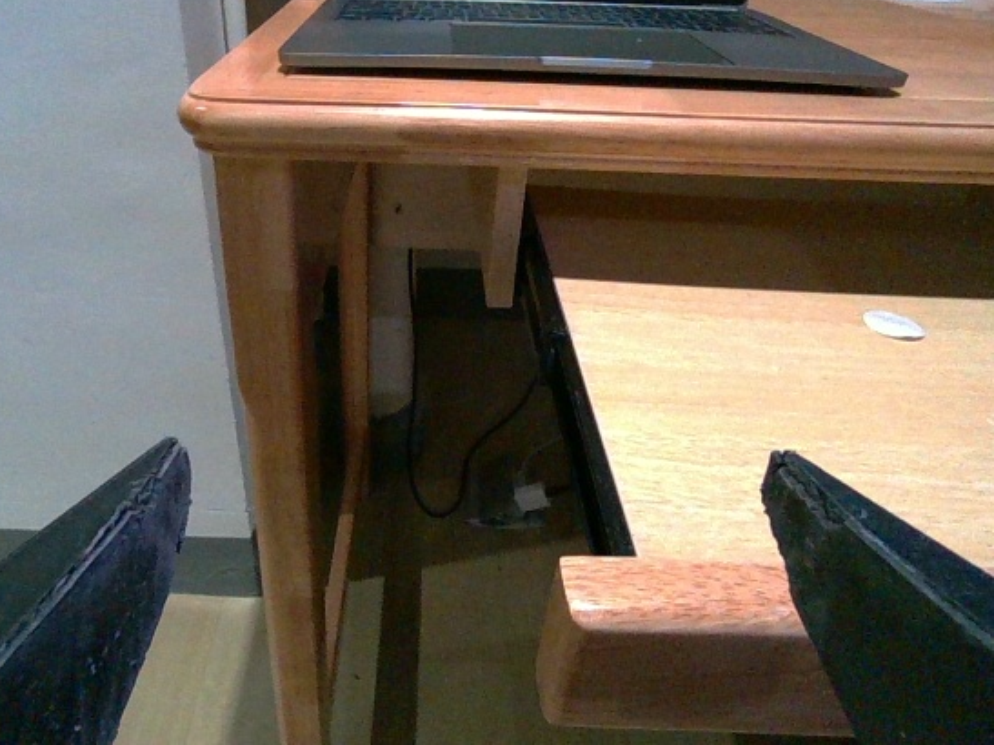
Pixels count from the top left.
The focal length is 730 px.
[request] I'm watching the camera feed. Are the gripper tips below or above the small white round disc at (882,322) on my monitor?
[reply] The gripper tips appear below the small white round disc at (882,322) in the picture.
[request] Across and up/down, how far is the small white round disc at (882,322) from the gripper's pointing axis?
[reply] It's 20.8 centimetres right and 9.8 centimetres down in the gripper's frame.
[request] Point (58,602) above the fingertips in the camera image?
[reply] No.
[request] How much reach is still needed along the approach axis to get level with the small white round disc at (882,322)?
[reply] 20.9 centimetres in the pointing direction.
